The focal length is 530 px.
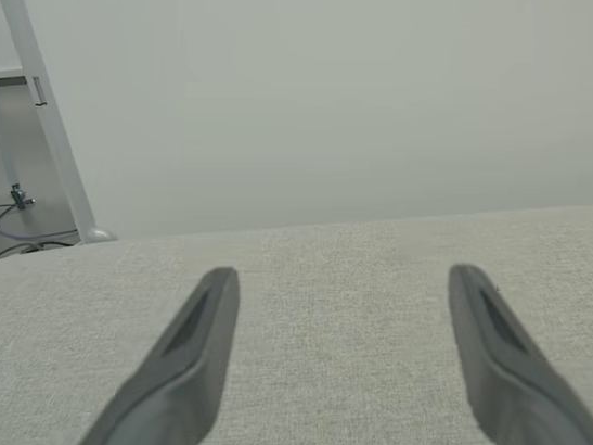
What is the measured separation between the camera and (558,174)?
0.580 m

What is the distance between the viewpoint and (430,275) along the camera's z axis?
33.7 centimetres

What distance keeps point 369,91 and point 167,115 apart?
212 millimetres

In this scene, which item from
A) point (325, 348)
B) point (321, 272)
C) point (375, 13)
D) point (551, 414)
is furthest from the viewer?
point (375, 13)

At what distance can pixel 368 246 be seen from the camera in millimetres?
383

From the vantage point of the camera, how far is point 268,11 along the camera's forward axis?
50.5cm

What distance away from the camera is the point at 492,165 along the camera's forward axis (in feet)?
1.889

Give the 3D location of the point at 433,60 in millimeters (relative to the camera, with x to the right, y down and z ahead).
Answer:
(136, -160, 525)

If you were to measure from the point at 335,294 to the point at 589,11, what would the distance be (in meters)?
0.398

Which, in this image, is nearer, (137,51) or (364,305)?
(364,305)

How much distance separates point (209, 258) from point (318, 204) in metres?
0.235

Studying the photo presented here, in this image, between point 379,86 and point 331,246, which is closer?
point 331,246

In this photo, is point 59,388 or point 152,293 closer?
point 59,388

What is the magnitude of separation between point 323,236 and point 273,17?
0.231m

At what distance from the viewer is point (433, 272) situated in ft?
1.114

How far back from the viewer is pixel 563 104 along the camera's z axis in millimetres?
544

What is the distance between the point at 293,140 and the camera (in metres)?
0.569

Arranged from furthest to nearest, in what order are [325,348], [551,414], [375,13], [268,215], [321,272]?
[268,215] > [375,13] > [321,272] > [325,348] > [551,414]

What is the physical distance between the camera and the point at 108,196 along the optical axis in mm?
636

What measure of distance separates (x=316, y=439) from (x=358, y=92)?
38.8cm

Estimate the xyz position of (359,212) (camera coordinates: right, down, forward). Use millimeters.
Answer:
(74, -12, 613)

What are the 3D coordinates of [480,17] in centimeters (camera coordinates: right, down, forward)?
(17.7, -19.6, 50.5)

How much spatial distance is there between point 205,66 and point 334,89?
5.11 inches
